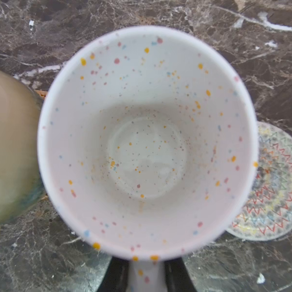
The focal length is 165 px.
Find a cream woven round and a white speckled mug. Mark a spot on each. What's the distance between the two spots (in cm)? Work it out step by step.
Cream woven round: pixel (279, 182), depth ≈ 15.6 cm
White speckled mug: pixel (147, 141), depth ≈ 14.3 cm
Difference across the image ≈ 13.0 cm
Depth difference = 15.6 − 14.3 = 1.3 cm
Total distance = √(difference across the image² + depth difference²) = √(13.0² + 1.3²) = 13.1 cm
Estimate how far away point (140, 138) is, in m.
0.143
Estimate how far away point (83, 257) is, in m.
0.156
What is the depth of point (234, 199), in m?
0.064
